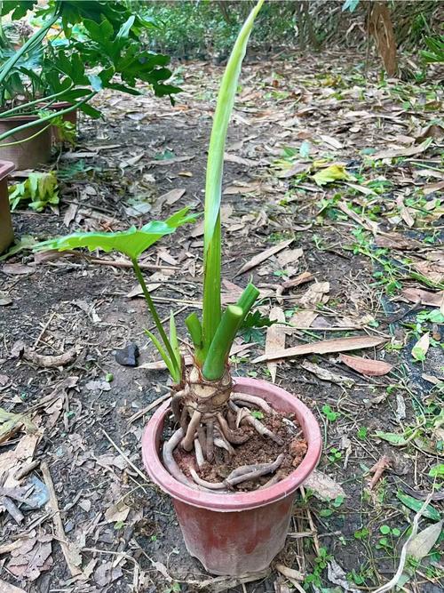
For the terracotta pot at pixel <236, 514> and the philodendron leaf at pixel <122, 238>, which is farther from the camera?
terracotta pot
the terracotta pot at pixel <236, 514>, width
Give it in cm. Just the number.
18.6
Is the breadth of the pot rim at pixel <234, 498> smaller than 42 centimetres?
yes
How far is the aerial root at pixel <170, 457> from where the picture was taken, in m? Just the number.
0.953
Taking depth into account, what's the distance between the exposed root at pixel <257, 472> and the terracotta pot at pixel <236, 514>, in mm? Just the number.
52
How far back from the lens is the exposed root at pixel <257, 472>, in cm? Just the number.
92.9
